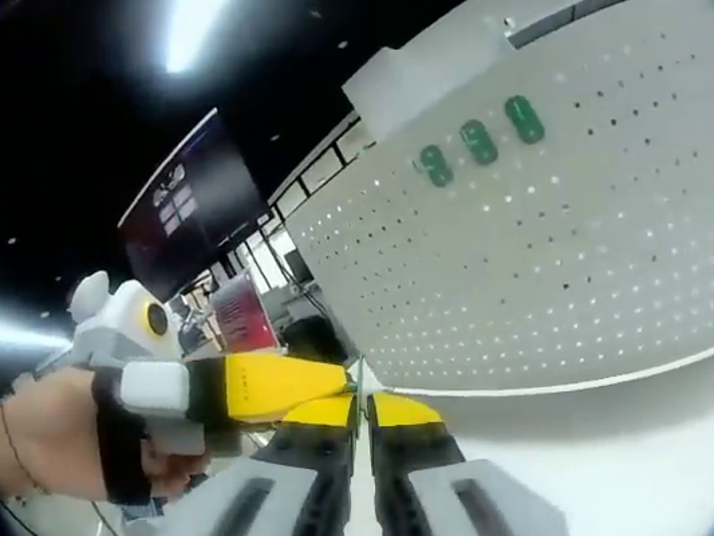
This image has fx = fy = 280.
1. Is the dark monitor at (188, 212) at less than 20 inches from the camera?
No.
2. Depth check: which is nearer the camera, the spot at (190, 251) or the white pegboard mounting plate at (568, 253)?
The white pegboard mounting plate at (568, 253).
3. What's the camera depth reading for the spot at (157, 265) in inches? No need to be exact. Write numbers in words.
Twenty-nine inches.
